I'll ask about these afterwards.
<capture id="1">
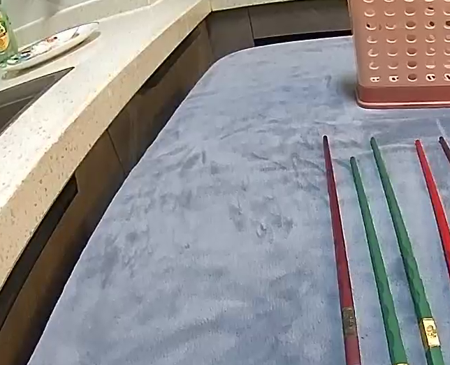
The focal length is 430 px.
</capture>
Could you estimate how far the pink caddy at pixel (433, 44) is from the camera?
367 mm.
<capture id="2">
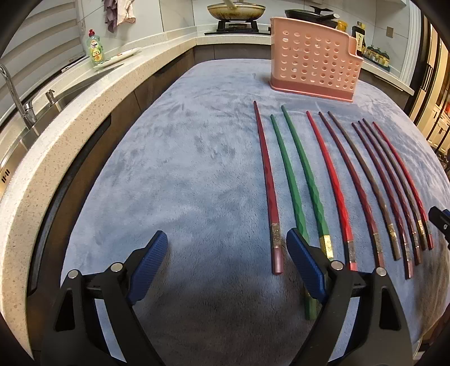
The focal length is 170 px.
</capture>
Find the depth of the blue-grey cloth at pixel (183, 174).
170 mm.
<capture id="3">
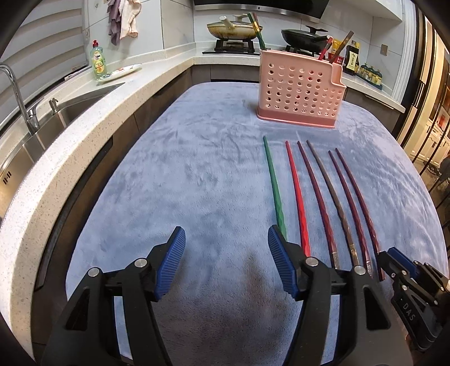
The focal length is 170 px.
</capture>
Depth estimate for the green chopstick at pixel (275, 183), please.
219 mm.
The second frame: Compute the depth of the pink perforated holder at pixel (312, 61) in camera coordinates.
217 mm.
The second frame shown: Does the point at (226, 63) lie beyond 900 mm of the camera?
No.
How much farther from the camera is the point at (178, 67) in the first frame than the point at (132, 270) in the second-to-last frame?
641 mm.
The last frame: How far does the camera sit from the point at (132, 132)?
348 mm.
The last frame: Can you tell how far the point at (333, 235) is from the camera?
168 mm.
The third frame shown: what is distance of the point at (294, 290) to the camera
61 mm.
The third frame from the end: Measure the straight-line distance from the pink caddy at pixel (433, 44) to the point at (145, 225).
313 mm.
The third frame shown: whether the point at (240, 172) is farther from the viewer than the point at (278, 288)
Yes.
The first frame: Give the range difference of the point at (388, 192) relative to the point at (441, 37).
-58 mm.
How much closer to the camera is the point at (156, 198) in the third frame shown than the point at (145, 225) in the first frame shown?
142 mm.
